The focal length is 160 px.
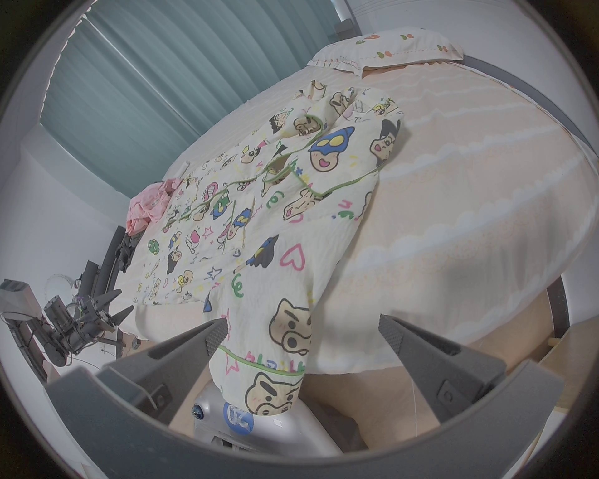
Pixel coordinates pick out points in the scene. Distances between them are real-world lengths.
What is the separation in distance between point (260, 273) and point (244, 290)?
0.023 meters

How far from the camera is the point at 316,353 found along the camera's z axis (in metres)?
0.109

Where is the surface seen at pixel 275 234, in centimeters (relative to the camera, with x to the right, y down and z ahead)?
(-2.2, -0.5, 14.9)

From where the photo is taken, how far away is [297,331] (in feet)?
0.336

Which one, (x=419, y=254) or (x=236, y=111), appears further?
(x=236, y=111)

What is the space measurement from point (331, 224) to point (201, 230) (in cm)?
23.1

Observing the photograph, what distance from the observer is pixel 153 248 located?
1.141ft

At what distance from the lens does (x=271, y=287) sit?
12.2 cm

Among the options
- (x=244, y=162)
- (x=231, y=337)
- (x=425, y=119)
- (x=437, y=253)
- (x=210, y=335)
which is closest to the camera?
(x=210, y=335)

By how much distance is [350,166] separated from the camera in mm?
138

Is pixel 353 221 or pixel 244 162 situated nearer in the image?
pixel 353 221

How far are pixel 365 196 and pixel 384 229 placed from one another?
3.4 cm

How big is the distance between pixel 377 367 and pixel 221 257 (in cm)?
19.7

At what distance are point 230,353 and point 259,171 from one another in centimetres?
24.6

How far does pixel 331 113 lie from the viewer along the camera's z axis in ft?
0.658

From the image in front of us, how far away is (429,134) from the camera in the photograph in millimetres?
137

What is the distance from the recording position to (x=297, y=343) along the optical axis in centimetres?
10.0

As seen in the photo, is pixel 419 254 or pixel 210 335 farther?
pixel 419 254

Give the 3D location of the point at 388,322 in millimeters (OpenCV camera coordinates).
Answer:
(50, 47, 78)

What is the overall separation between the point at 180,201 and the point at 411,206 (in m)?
0.543

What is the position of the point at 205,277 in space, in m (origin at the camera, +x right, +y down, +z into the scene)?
(-0.122, 0.049, 0.189)

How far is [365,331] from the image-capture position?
101 mm

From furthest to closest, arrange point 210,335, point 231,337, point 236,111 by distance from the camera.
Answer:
1. point 236,111
2. point 231,337
3. point 210,335
